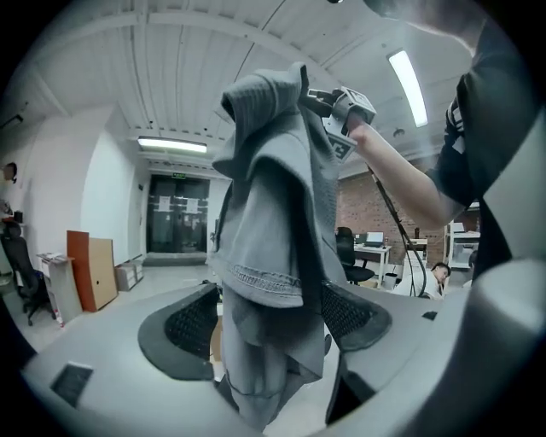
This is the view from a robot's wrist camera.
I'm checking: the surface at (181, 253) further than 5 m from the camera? No
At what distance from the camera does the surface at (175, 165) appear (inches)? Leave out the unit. 119.5
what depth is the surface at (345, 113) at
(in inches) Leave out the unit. 6.6
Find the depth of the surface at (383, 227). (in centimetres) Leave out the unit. 252.6
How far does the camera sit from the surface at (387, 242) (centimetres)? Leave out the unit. 241.6
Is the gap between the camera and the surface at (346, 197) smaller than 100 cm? No
